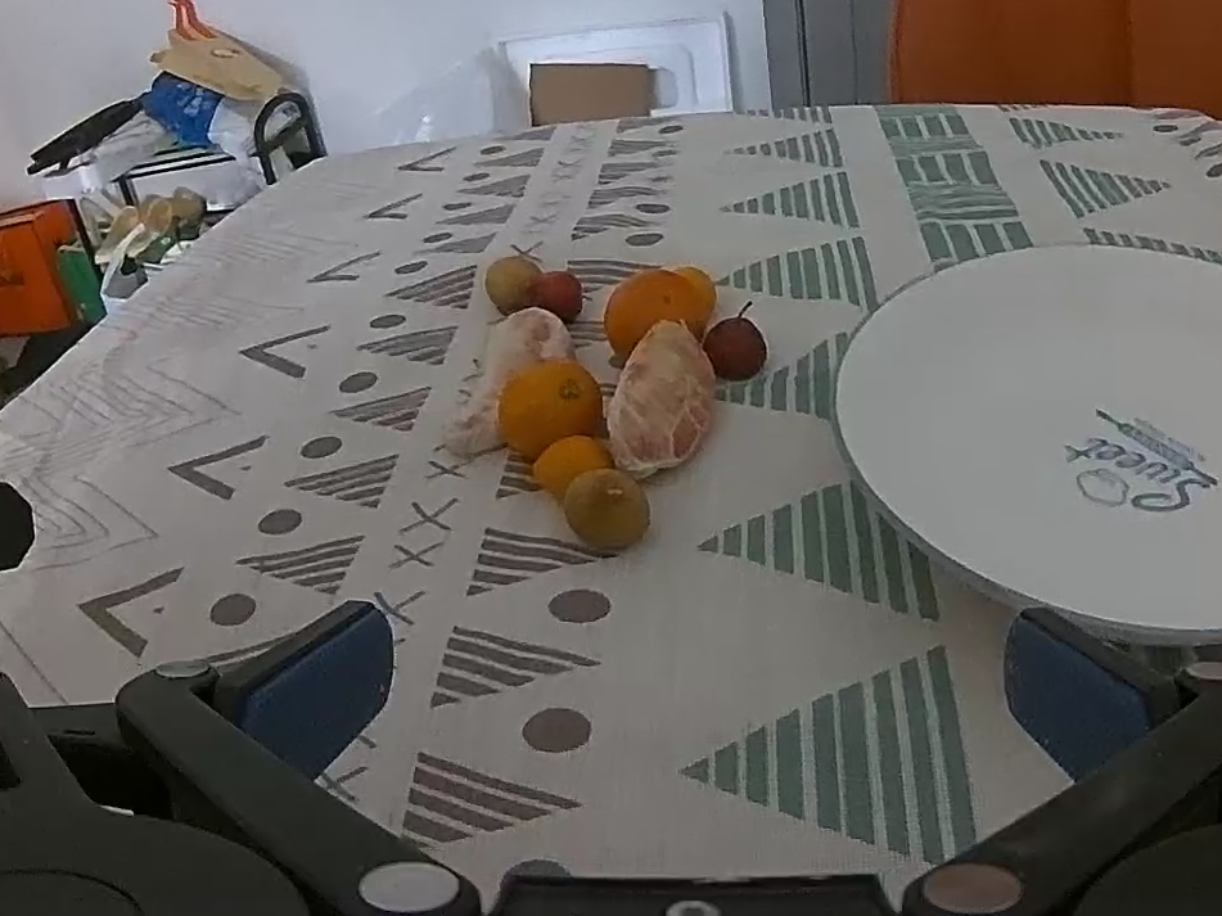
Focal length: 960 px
What's the range from the camera to the brownish round fruit at (x=512, y=279) in m? Just the number.
=> 0.450
open gripper how much for the tan round fruit at (x=604, y=505) in m? Just the number.
=> 0.026
How far is the white plate at (x=1154, y=446) from where the picture was taken in m? Just the number.
=> 0.315
Camera-to-tan round fruit at (x=604, y=505) range in m? Just the number.
=> 0.305
Next, the distance between the white plate at (x=1154, y=446) and the brownish round fruit at (x=512, y=279). (Unit: m) Just the number.
=> 0.294
